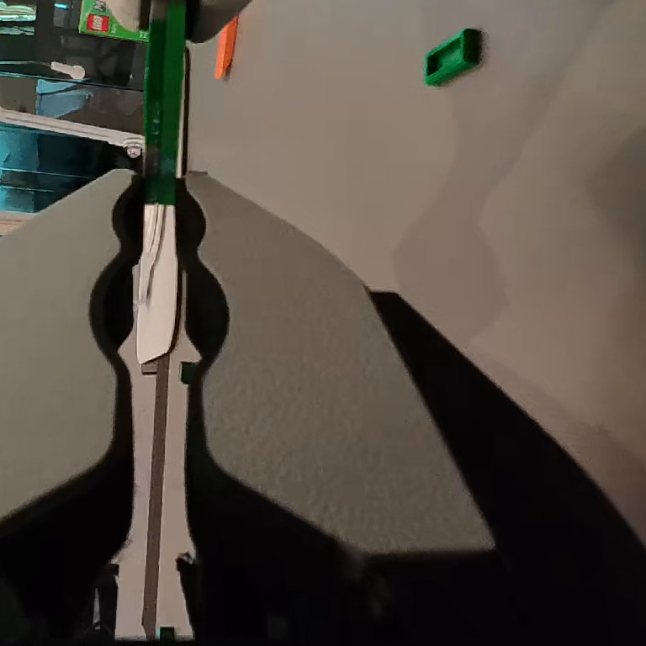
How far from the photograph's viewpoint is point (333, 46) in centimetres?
22.3

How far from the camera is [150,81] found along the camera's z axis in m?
0.111

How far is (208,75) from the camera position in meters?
0.395

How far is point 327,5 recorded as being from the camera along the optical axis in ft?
0.749

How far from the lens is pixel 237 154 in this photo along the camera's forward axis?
1.062 ft

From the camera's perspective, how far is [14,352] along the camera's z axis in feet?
0.259

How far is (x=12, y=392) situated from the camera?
0.244 ft

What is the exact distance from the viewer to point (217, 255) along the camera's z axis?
101 millimetres
